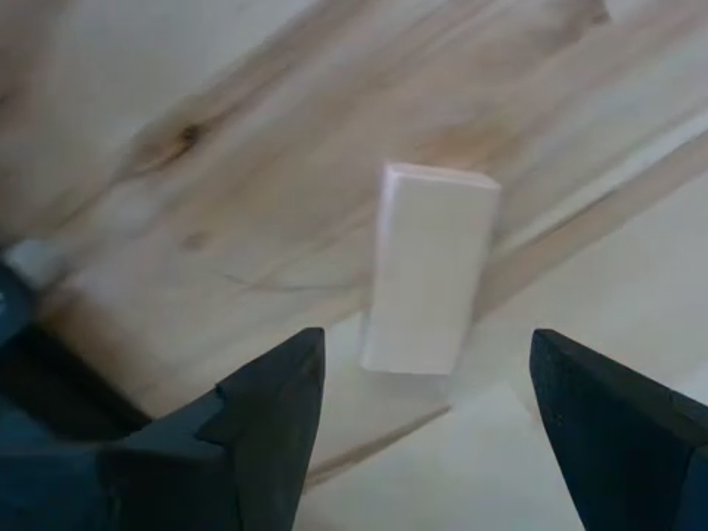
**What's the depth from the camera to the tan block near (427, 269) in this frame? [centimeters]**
About 15.2 centimeters.

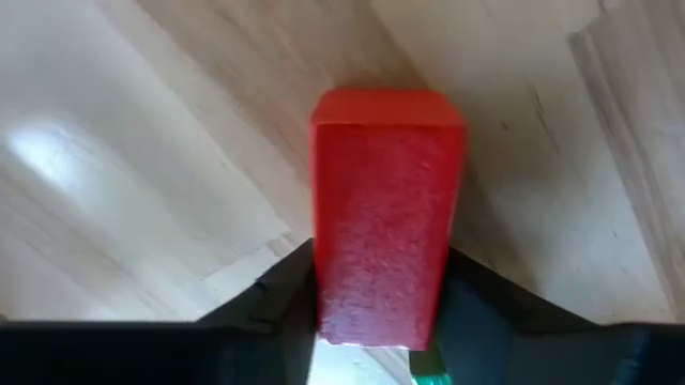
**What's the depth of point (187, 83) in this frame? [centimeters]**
About 9.5 centimeters.

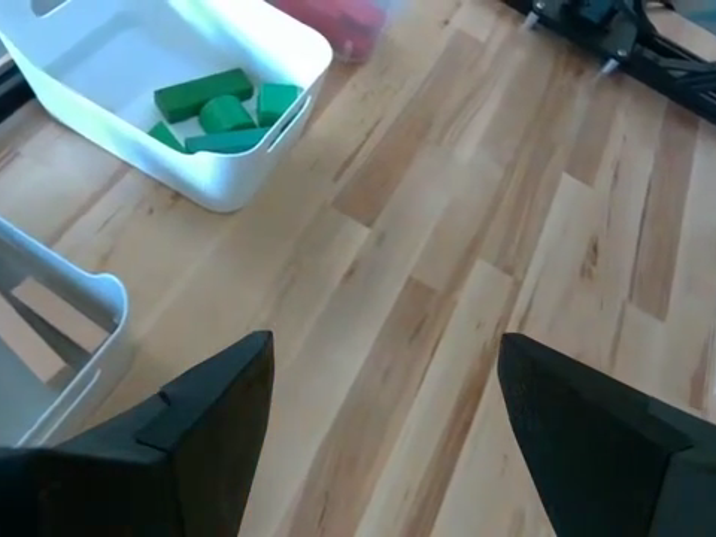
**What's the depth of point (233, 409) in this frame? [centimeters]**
About 7.7 centimeters.

